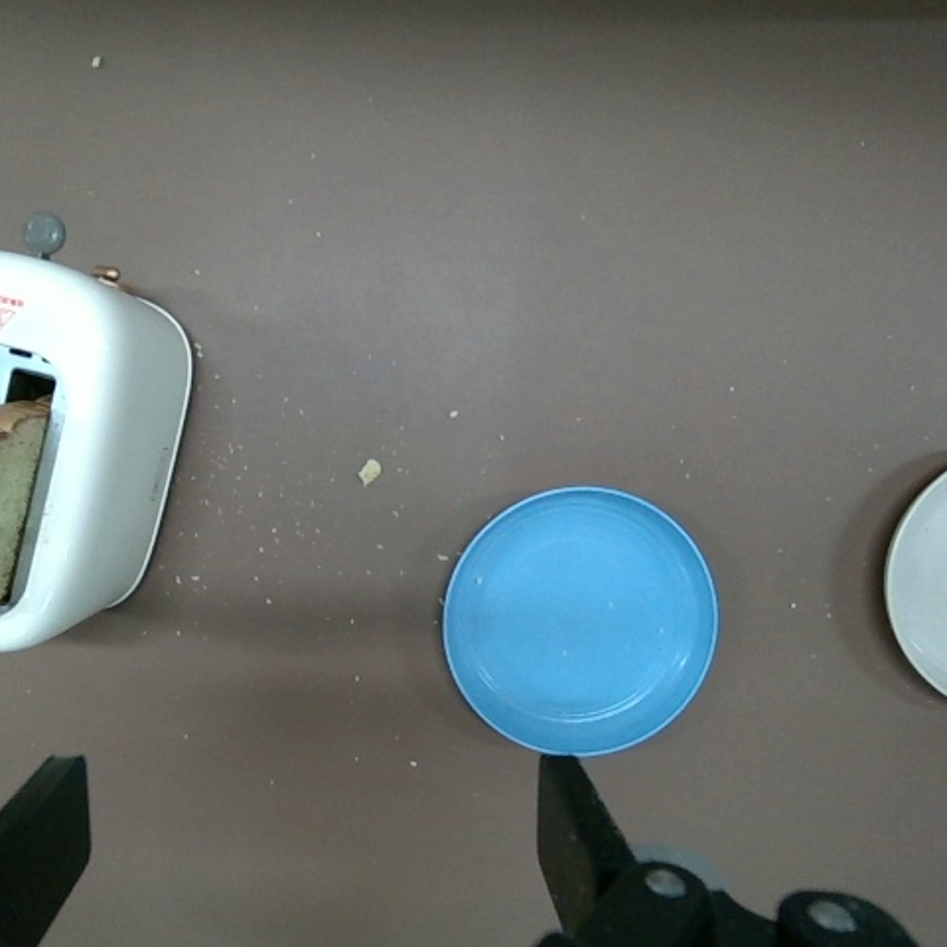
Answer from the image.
Suppose two copies of the toaster slid sideways at the same speed in opposite directions. Which way, right or left, is the one that exits the photo last going?
right
In normalised coordinates running from -1 at the left edge to +1 at the right edge, is the toaster's horizontal coordinate negative or positive?
negative
